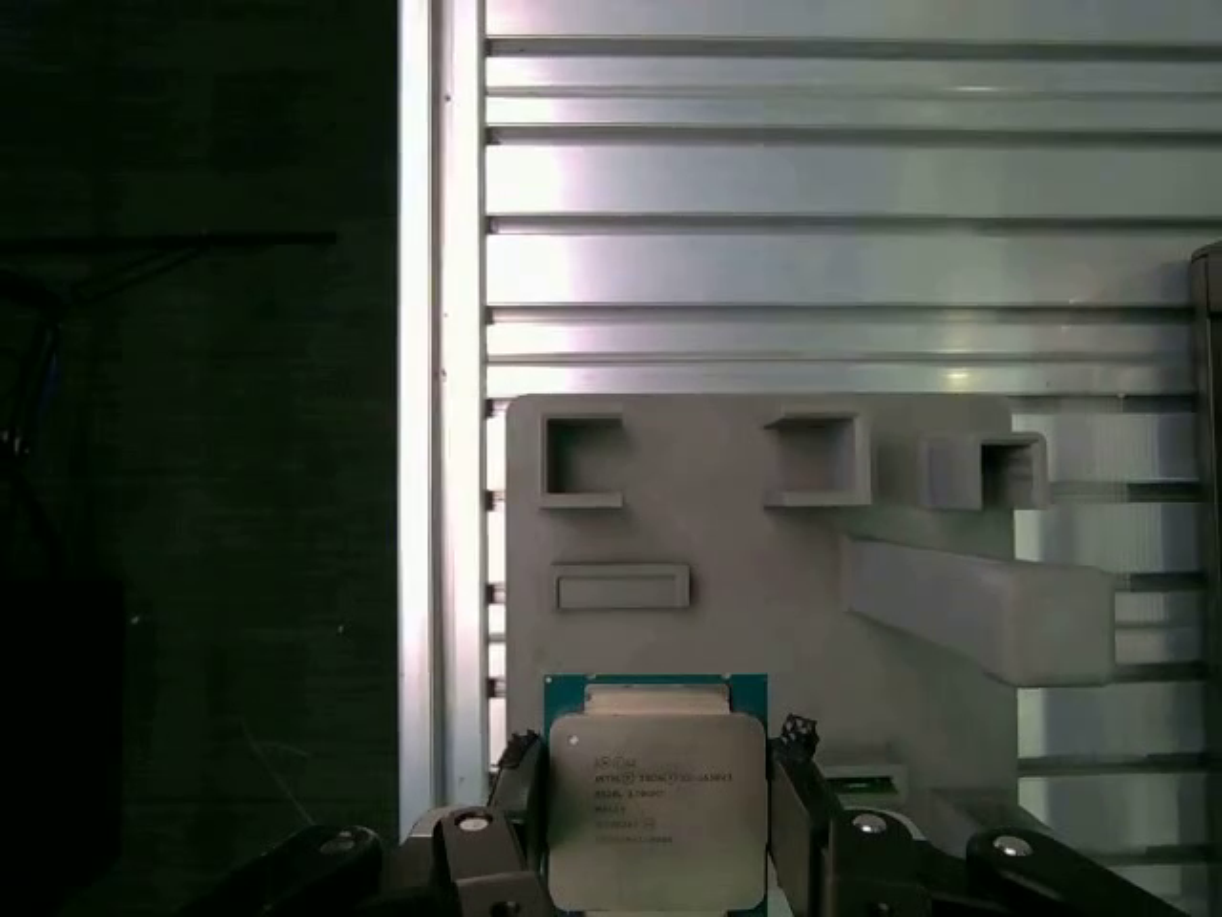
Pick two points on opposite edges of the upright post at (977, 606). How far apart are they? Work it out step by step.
True size ≈ 2.8 cm
Endpoints: (971, 662), (984, 557)
Size in pixels = √((984 − 971)² + (662 − 557)²) = 106 px
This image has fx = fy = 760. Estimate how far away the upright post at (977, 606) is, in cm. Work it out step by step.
Distance = focal length × true size ÷ size in pixels = 760 × 2.8 ÷ 106 = 20.1 cm
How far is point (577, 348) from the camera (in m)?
0.33
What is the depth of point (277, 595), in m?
1.14
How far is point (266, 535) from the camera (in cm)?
114.5
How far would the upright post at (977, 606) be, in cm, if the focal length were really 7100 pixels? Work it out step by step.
Distance = focal length × true size ÷ size in pixels = 7100 × 2.8 ÷ 106 = 187.5 cm
